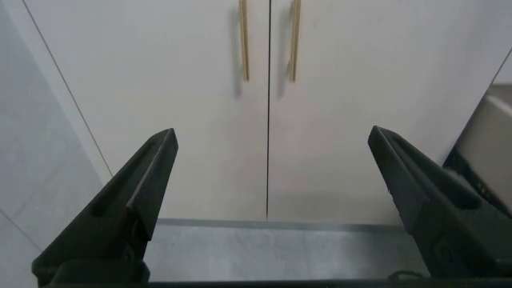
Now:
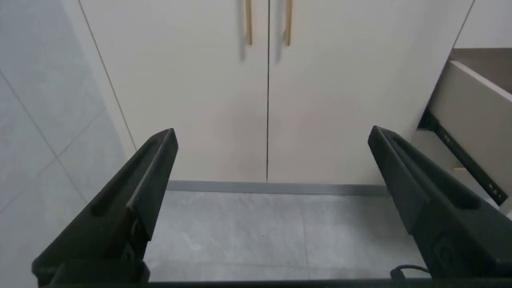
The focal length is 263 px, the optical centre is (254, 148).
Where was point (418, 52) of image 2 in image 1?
[449, 87]
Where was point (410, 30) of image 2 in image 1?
[441, 62]
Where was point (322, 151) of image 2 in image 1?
[330, 191]
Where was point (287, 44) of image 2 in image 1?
[292, 79]
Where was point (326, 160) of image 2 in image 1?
[334, 199]
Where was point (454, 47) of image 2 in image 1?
[492, 83]
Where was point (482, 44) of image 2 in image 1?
out of view
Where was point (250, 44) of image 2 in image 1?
[246, 79]
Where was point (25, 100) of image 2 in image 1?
out of view
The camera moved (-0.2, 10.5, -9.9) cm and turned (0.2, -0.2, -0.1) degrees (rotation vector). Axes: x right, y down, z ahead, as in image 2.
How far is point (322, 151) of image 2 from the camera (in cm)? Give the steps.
Same point in image 1: (330, 191)
Lens distortion: small
With the camera's turn undone = (330, 191) rotated by (-0.2, 0.2, 0.1) degrees = (331, 192)
Shift in y = 192 - 151 = 41 px
Pixels from centre = 192 - 148 = 44 px
Depth = (focal length · move down - pixels from centre · move ahead) / shift = (263 · 10.5 - 44 · (-9.9)) / 41 = (2761.5 - (-435.6)) / 41 = 3197.1 / 41 = 78.0 cm
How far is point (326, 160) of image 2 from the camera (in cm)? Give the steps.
Same point in image 1: (334, 199)
Lens distortion: small
With the camera's turn undone = (334, 199) rotated by (-0.2, 0.2, 0.1) degrees = (335, 200)
Shift in y = 200 - 160 = 40 px
Pixels from centre = 200 - 148 = 52 px
Depth = (focal length · move down - pixels from centre · move ahead) / shift = (263 · 10.5 - 52 · (-9.9)) / 40 = (2761.5 - (-514.8)) / 40 = 3276.3 / 40 = 81.9 cm
